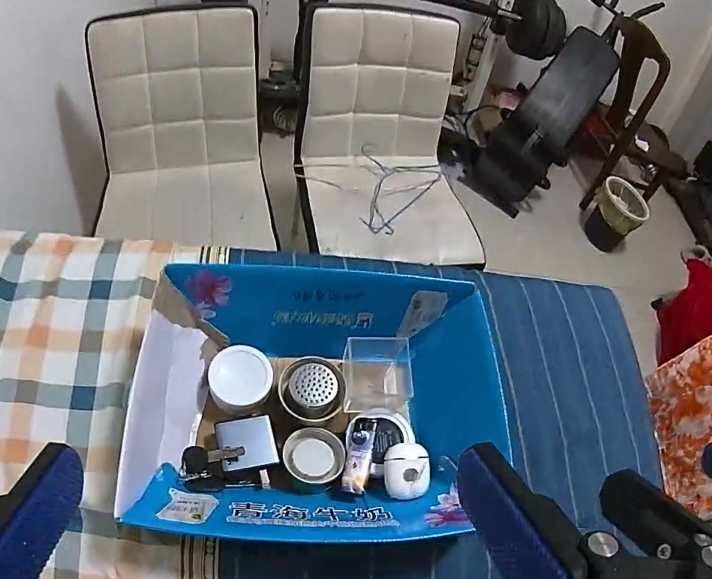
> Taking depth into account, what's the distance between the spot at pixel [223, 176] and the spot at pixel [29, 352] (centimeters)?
It comes to 77.4 centimeters.
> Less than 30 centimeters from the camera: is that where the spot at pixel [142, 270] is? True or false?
false
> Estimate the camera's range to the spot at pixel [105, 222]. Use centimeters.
It's about 98.1 centimeters away.
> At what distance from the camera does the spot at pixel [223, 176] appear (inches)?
44.2 inches.
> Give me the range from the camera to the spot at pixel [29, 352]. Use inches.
Its depth is about 17.5 inches.
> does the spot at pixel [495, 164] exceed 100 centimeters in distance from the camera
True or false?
true
